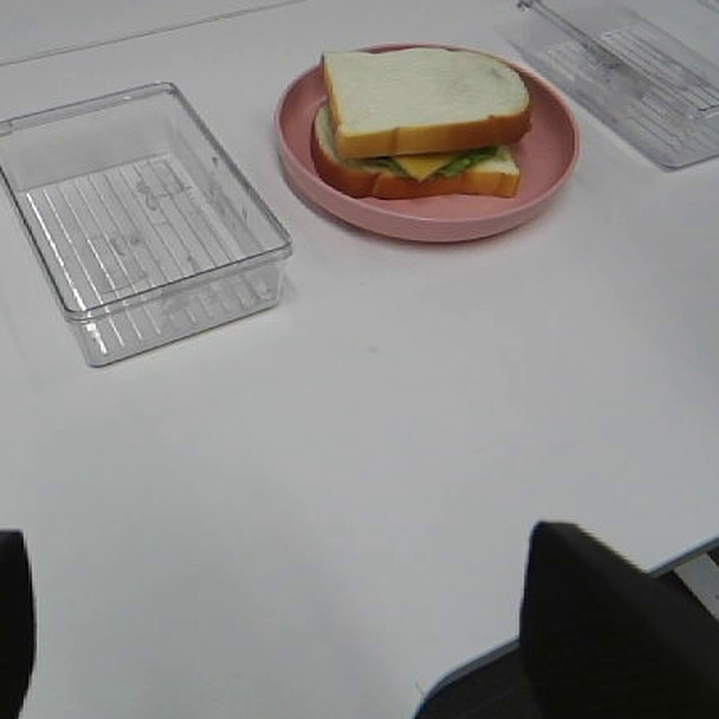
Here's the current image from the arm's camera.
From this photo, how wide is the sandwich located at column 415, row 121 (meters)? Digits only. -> 0.145
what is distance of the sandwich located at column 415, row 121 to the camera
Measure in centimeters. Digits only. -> 53.4
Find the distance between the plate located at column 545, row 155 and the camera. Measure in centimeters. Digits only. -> 58.2
